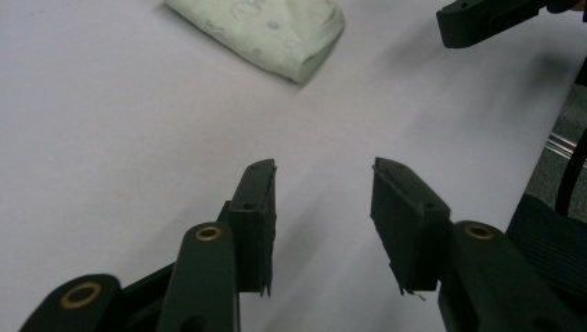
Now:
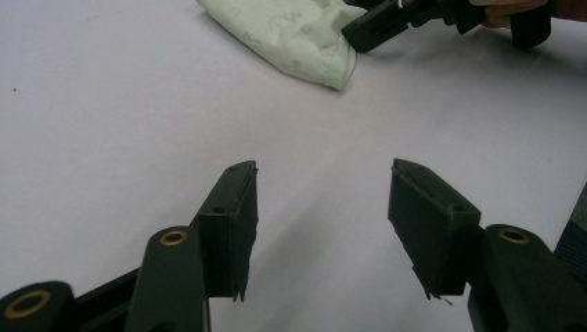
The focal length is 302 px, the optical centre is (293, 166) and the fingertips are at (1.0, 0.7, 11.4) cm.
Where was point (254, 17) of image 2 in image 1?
[215, 3]
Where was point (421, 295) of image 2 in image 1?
[396, 291]
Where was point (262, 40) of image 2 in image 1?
[225, 27]
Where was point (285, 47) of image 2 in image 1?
[248, 34]
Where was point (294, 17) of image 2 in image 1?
[256, 2]
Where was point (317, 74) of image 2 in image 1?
[276, 63]
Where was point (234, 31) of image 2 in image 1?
[194, 19]
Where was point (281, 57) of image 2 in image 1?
[244, 45]
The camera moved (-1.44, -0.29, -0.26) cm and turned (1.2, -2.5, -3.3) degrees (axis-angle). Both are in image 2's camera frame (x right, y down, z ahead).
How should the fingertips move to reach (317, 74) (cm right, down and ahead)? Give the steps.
Same point in image 1: (276, 63)
Lens distortion: small
Without the rotation = (276, 63) rotated by (-1.2, 2.5, 3.3) degrees = (295, 70)
Parallax in x = 295 - 317 = -22 px
Pixels from centre = 295 - 293 = 2 px
Depth = (focal length * move right - pixels from centre * move ahead) / parallax = (302 * (-1.44) - 2 * (-0.26)) / (-22) = (-434.88 - (-0.52)) / (-22) = -434.36 / (-22) = 19.7 cm
Right of the camera = (x - centre x) * depth / focal length = (317 - 293) * 19.7 / 302 = 1.6 cm
Down from the camera = (y - centre y) * depth / focal length = (74 - 166) * 19.7 / 302 = -6.0 cm
From the fingertips = (right, down, depth) - fingertips = (1.6, -6.0, 19.7) - (1.0, 0.7, 11.4) = (0.6, -6.7, 8.3) cm
Would closing now pinch that exact spot? no
